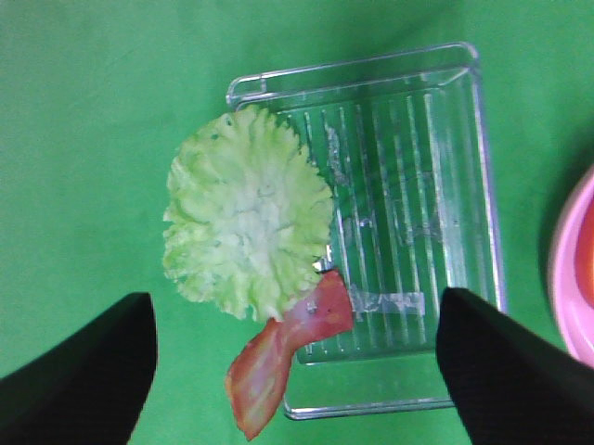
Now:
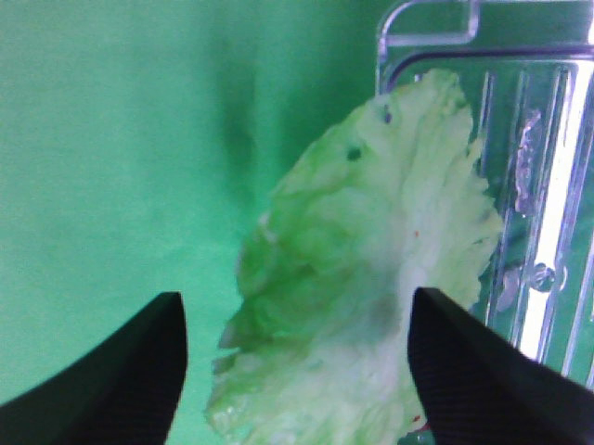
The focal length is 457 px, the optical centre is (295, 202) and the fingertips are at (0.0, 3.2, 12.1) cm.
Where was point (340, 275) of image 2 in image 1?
[221, 194]
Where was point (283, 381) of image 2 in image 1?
[201, 251]
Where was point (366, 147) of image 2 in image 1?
[221, 134]
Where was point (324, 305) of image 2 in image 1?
[215, 209]
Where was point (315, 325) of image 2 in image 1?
[213, 217]
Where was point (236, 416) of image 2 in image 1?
[179, 270]
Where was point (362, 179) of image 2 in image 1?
[221, 147]
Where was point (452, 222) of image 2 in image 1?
[298, 188]
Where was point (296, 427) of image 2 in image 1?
[212, 281]
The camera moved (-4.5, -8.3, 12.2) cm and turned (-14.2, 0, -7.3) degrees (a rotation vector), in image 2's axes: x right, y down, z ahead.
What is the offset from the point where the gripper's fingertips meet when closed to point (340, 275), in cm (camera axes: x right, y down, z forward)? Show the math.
Same point in image 1: (221, 194)
Lens distortion: small
With the camera's turn undone = (221, 194) rotated by (14.2, 0, 7.3) degrees = (227, 68)
Shift in y = 68 - 275 = -207 px
Pixels from centre = 68 - 202 = -134 px
Depth = (focal length · move down - pixels from centre · move ahead) / shift = (457 · (-8.3) - (-134) · 12.2) / (-207) = (-3793.1 - (-1634.8)) / (-207) = -2158.3 / (-207) = 10.4 cm
Right of the camera = (x - centre x) · depth / focal length = (340 - 295) · 10.4 / 457 = 1.0 cm
Down from the camera = (y - centre y) · depth / focal length = (275 - 202) · 10.4 / 457 = 1.7 cm
From the fingertips = (right, down, depth) - fingertips = (1.0, 1.7, 10.4) - (0.0, 3.2, 12.1) = (1.0, -1.5, -1.7) cm
Between the fingers? no
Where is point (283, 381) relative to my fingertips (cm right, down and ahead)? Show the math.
Same point in image 1: (201, 251)
Lens distortion: small
With the camera's turn undone = (201, 251) rotated by (14.2, 0, 7.3) degrees = (202, 125)
Shift in y = 125 - 381 = -256 px
Pixels from centre = 125 - 202 = -77 px
Depth = (focal length · move down - pixels from centre · move ahead) / shift = (457 · (-8.3) - (-77) · 12.2) / (-256) = (-3793.1 - (-939.4)) / (-256) = -2853.7 / (-256) = 11.1 cm
Right of the camera = (x - centre x) · depth / focal length = (283 - 295) · 11.1 / 457 = -0.3 cm
Down from the camera = (y - centre y) · depth / focal length = (381 - 202) · 11.1 / 457 = 4.3 cm
From the fingertips = (right, down, depth) - fingertips = (-0.3, 4.3, 11.1) - (0.0, 3.2, 12.1) = (-0.3, 1.1, -1.0) cm
Between the fingers? yes
